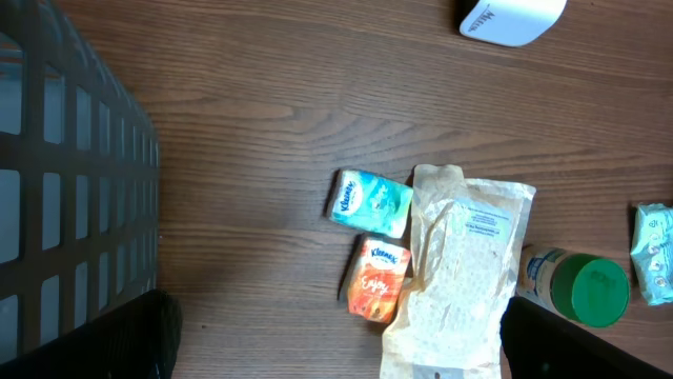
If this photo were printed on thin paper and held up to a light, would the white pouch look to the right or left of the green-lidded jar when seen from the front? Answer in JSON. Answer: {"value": "left"}
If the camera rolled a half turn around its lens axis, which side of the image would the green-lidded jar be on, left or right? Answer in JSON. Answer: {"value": "left"}
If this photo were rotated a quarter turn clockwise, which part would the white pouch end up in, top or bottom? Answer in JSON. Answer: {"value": "bottom"}
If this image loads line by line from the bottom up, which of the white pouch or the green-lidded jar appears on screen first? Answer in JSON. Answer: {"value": "the green-lidded jar"}
